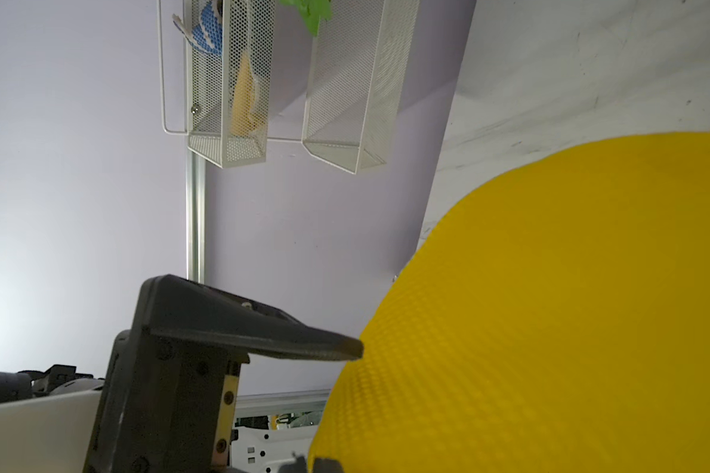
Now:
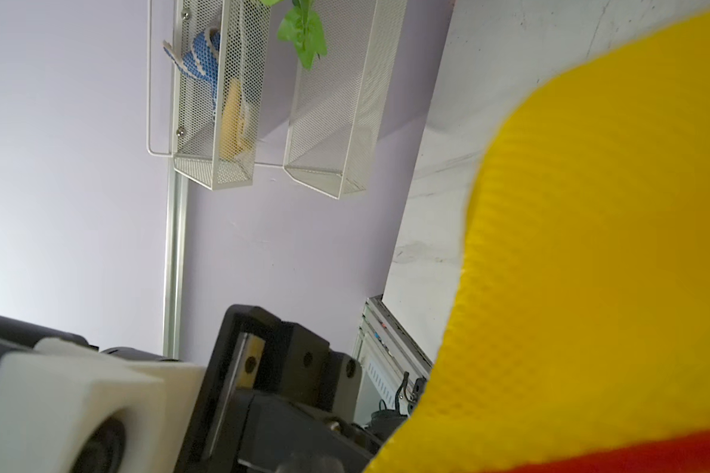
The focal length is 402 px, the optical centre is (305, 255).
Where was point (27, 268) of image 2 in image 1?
[57, 248]
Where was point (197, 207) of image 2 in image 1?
[216, 185]
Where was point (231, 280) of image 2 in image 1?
[252, 258]
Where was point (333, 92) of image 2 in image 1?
[352, 60]
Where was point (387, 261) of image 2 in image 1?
[415, 237]
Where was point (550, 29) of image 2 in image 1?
out of view
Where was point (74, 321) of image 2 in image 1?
[104, 298]
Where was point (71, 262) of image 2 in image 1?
[98, 242]
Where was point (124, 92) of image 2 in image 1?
[138, 70]
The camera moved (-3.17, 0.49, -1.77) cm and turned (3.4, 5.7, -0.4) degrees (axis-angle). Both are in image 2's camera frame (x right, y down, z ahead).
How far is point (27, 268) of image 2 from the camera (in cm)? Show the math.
Same point in image 1: (57, 248)
Lens distortion: small
Corrected for the turn = (57, 248) rotated by (-3.4, -5.7, 0.4) degrees = (-2, 270)
Parallax in x = -2 - 27 = -29 px
Pixels from centre = -2 - 305 = -307 px
Depth = (focal length * move right - pixels from centre * move ahead) / parallax = (402 * (-3.17) - (-307) * (-1.77)) / (-29) = (-1274.34 - 543.39) / (-29) = -1817.73 / (-29) = 62.7 cm
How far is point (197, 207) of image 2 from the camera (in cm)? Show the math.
Same point in image 1: (216, 185)
Lens distortion: small
Corrected for the turn = (216, 185) rotated by (-3.4, -5.7, 0.4) degrees = (174, 207)
Parallax in x = 174 - 197 = -23 px
Pixels from centre = 174 - 305 = -131 px
Depth = (focal length * move right - pixels from centre * move ahead) / parallax = (402 * (-3.17) - (-131) * (-1.77)) / (-23) = (-1274.34 - 231.87) / (-23) = -1506.21 / (-23) = 65.5 cm
